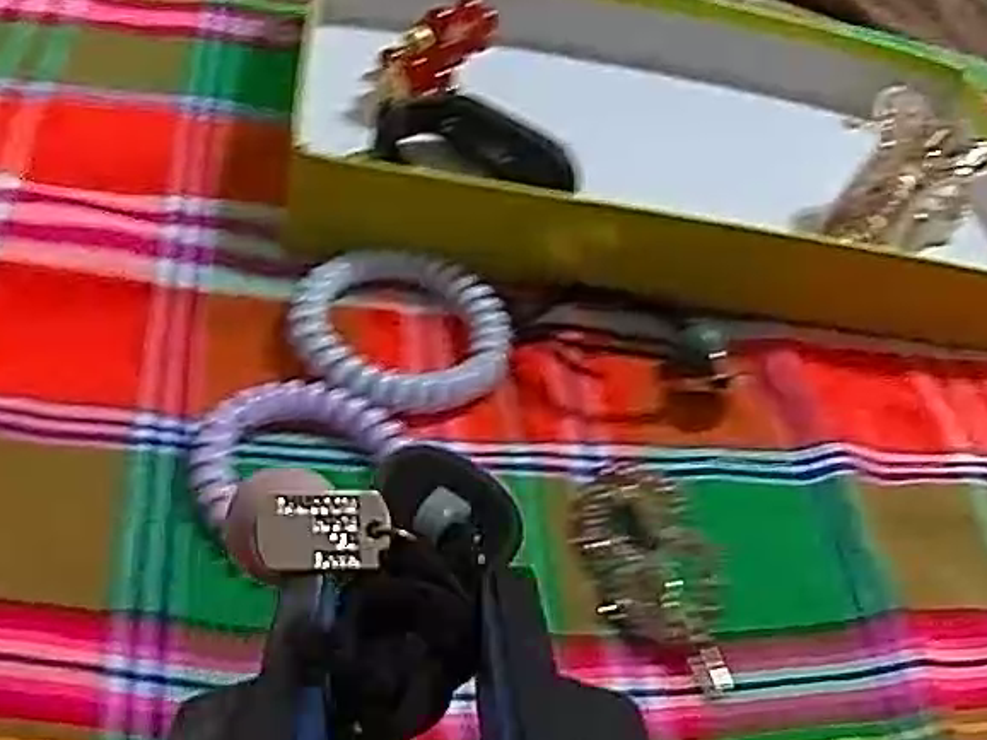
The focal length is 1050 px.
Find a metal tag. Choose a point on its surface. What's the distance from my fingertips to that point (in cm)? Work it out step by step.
Where the fingertips would meet: at (397, 605), depth ~ 13.1 cm
Metal tag: at (316, 532), depth ~ 12.0 cm
Forward = object depth - fingertip depth = 12.0 - 13.1 = -1.1 cm
Right of the fingertips ~ -0.9 cm
Down from the fingertips ~ -1.2 cm
Total distance = sqrt(forward**2 + right**2 + down**2) = sqrt((-1.1)**2 + (-0.9)**2 + (-1.2)**2) = 1.9 cm
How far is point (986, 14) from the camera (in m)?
0.697
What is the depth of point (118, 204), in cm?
28.6
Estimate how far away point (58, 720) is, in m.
0.178
